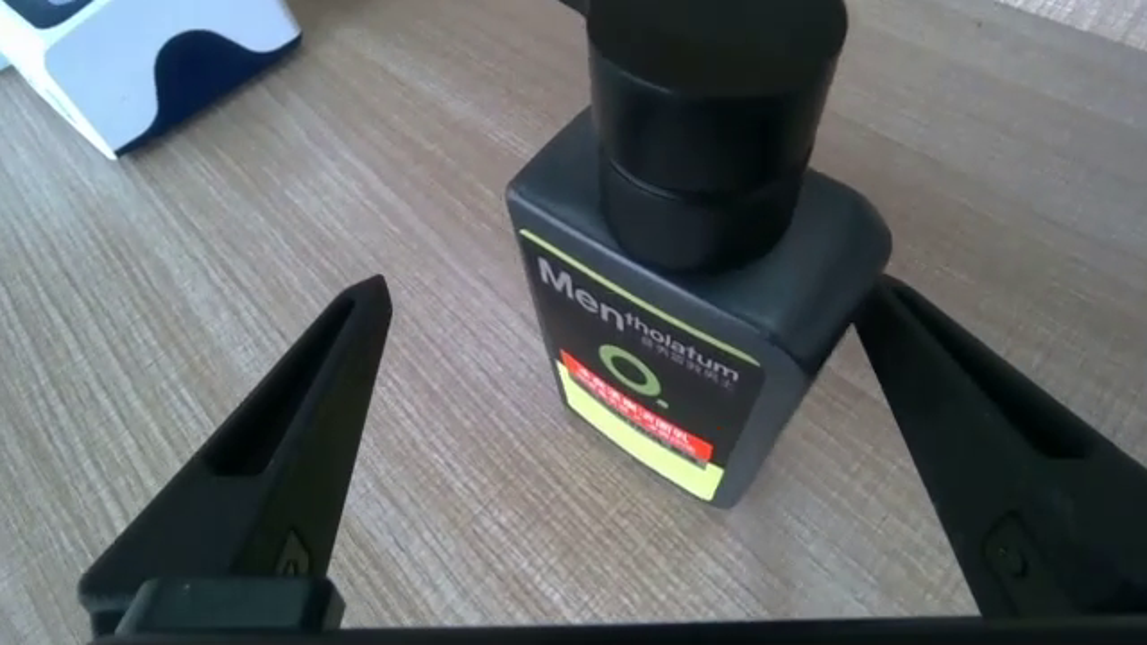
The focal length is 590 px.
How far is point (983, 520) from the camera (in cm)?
8.2
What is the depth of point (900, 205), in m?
0.231
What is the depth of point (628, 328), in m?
0.116
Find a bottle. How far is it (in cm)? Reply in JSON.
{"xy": [707, 251], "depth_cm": 9.1}
